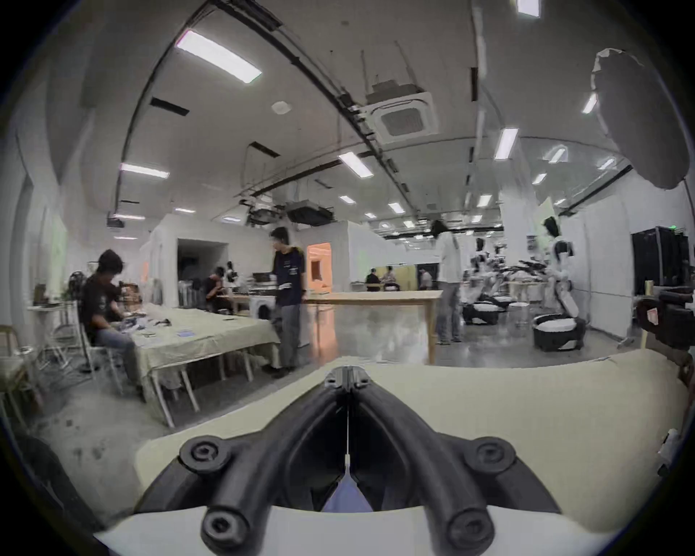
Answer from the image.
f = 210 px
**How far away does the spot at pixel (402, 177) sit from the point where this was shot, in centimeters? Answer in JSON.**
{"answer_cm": 768.3}

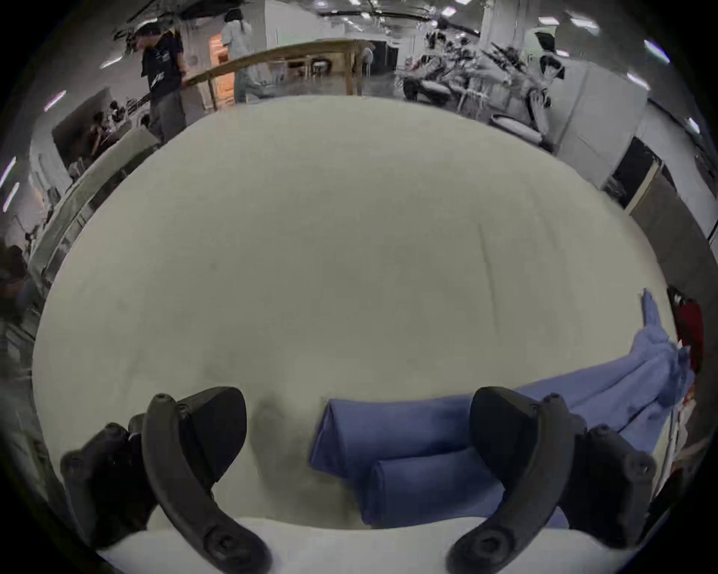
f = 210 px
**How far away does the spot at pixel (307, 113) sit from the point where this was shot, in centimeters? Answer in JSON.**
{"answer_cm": 34.9}

